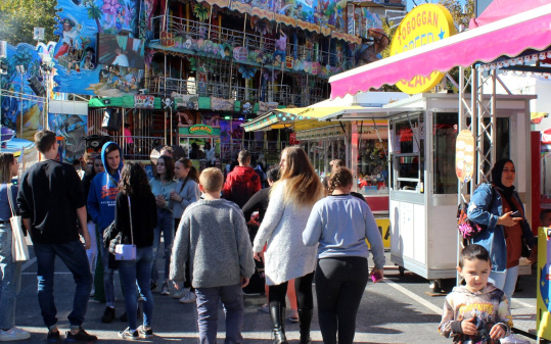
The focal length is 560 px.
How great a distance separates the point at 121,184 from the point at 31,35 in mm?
48410

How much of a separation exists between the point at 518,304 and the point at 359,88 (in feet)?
10.8

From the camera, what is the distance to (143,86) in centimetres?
3146

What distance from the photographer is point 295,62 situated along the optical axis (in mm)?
38488

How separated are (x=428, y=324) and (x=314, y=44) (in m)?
36.8

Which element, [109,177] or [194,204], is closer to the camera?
[194,204]

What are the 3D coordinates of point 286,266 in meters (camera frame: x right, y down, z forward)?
(0.10, 0.83, 4.92)

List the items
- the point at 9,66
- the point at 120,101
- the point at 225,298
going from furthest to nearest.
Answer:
the point at 9,66
the point at 120,101
the point at 225,298

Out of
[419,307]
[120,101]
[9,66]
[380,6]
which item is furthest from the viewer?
[380,6]

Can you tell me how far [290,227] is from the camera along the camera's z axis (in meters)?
4.96

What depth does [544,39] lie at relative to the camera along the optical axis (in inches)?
165

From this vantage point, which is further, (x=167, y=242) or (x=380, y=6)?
(x=380, y=6)

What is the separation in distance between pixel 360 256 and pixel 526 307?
3.28m

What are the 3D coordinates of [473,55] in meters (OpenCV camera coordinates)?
(1.74, -1.02, 4.92)

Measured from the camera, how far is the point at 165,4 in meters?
32.6

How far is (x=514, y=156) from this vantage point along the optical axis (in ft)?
25.3

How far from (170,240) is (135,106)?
2320 centimetres

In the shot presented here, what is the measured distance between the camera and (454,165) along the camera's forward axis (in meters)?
7.70

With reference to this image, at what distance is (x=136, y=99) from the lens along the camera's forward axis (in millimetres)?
29551

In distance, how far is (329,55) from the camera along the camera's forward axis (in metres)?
42.3

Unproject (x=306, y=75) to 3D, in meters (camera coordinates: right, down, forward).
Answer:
(2.18, -6.82, 39.82)

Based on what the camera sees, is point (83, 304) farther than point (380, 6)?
No

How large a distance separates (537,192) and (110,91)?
25.2m
